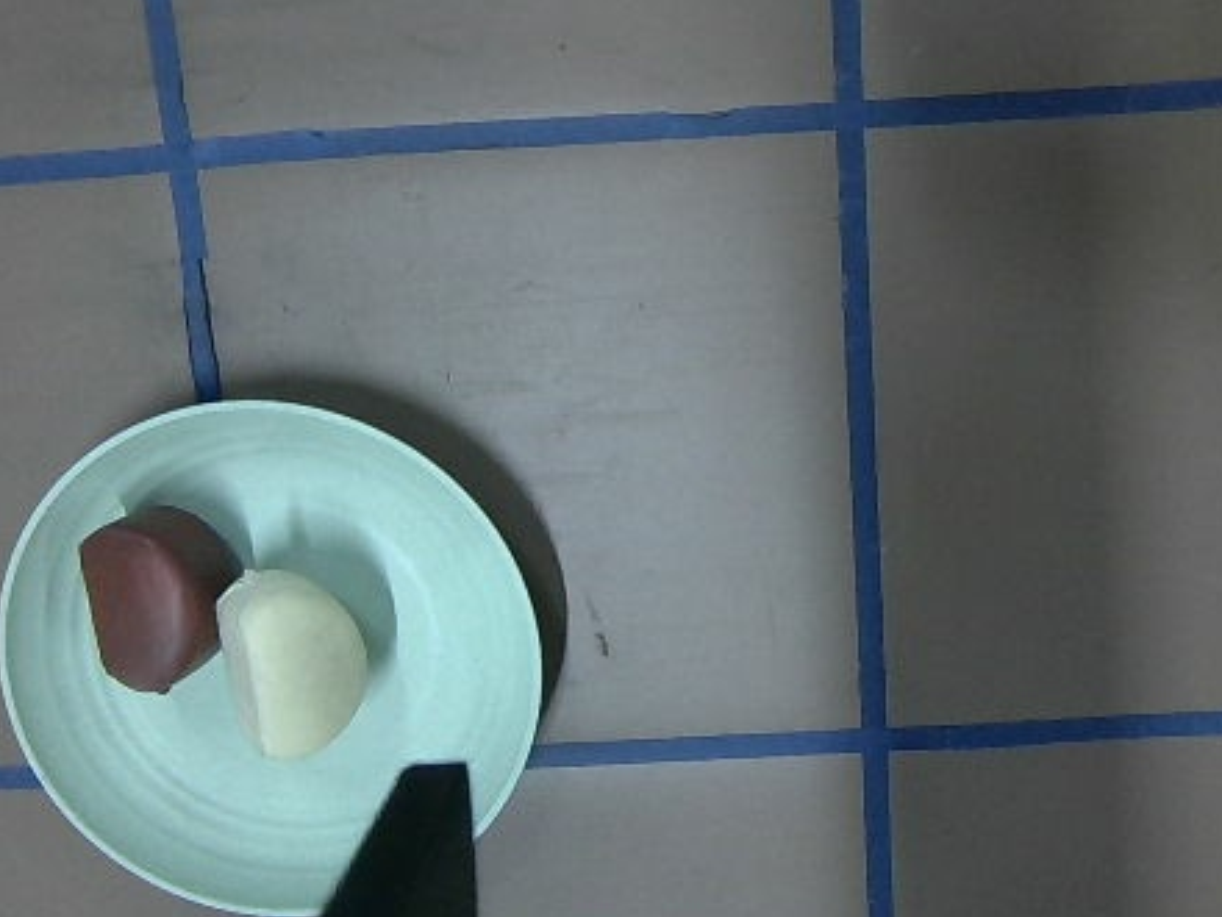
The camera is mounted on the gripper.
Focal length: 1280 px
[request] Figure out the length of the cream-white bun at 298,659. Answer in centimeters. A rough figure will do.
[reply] Around 7 centimeters long.
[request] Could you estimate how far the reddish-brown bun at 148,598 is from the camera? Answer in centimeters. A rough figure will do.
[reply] Its depth is about 45 centimeters.
